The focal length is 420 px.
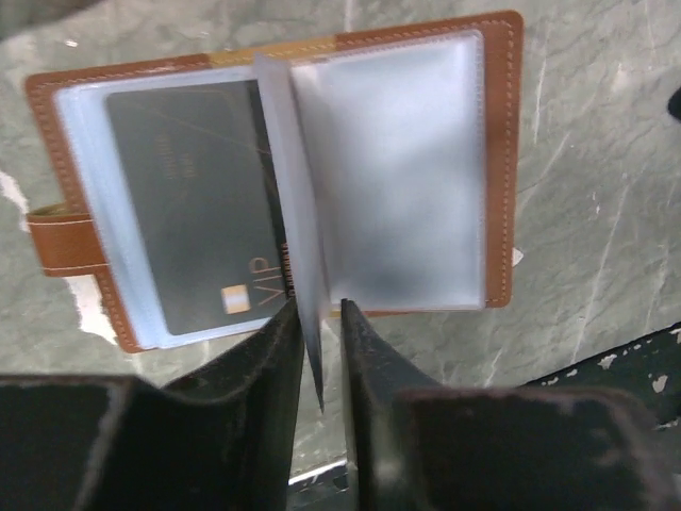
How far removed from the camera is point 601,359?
215mm

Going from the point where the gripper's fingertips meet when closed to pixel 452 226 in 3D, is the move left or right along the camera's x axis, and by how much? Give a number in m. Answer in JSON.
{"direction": "right", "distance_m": 0.038}

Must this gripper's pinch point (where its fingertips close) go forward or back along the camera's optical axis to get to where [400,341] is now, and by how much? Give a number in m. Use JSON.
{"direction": "forward", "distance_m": 0.042}

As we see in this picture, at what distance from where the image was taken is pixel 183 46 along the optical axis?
136 mm

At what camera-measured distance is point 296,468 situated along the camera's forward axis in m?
0.210

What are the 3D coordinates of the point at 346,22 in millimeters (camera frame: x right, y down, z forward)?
(2, -80, 141)

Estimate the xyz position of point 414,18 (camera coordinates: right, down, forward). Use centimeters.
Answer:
(2.6, -8.3, 14.3)

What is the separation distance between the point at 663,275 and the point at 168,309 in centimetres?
22.7

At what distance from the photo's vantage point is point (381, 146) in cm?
13.8

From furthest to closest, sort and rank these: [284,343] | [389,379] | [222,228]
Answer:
[222,228]
[284,343]
[389,379]

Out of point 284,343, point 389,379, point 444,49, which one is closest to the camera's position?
point 389,379

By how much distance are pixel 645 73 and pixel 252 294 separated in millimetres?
177

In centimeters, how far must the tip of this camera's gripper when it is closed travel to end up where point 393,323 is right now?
4.6

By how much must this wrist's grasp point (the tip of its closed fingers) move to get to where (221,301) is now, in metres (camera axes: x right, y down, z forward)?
(-0.045, -0.003, 0.006)

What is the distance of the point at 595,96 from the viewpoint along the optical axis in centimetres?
16.4

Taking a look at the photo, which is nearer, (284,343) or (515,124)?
(284,343)

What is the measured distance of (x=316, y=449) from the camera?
208mm

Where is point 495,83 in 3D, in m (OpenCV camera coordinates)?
(0.049, -0.055, 0.130)

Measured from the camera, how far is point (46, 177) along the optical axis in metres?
0.143

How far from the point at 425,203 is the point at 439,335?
0.077 metres

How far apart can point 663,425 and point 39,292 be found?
0.320 metres

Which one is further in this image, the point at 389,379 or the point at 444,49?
the point at 444,49

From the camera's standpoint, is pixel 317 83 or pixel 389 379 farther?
pixel 317 83

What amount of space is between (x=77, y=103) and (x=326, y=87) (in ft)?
0.252

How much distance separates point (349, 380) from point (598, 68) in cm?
16.1

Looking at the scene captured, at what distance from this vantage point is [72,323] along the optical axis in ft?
0.538

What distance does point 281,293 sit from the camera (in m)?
0.159
